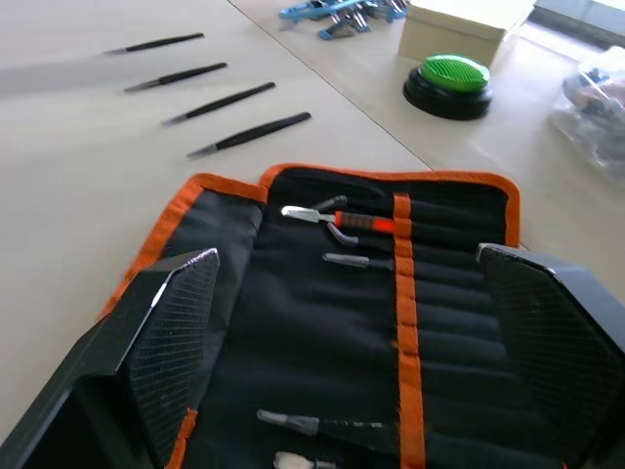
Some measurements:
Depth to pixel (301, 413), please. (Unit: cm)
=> Around 15.9 centimetres
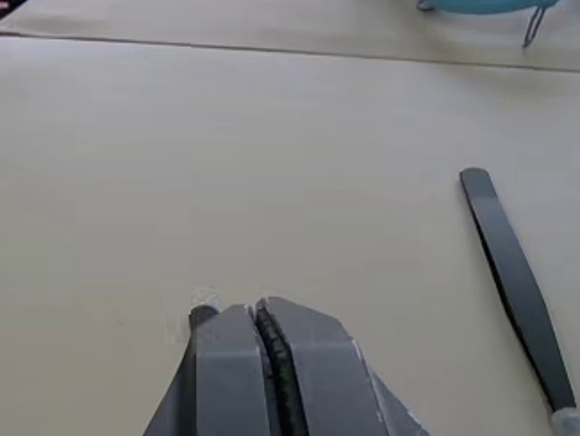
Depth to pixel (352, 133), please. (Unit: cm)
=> Around 24.9 centimetres
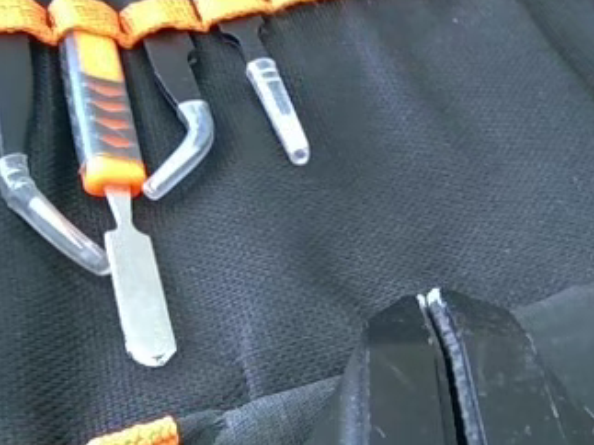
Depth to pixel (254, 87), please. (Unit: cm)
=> Around 14.2 centimetres
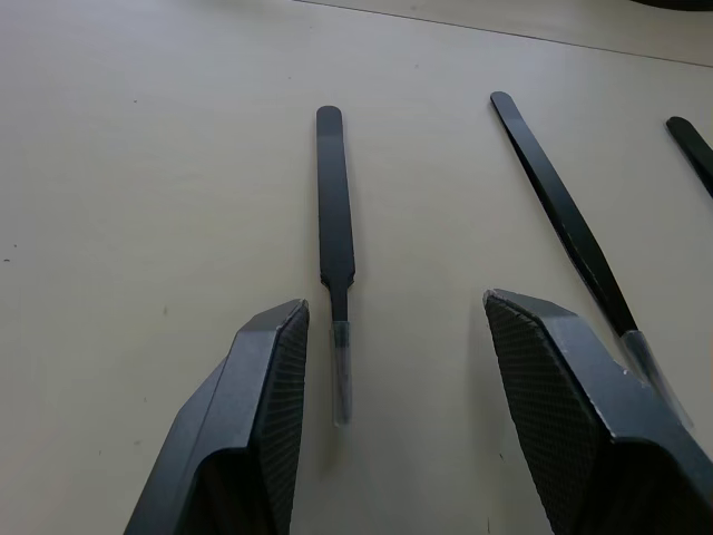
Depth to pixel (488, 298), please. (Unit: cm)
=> Around 10.4 centimetres
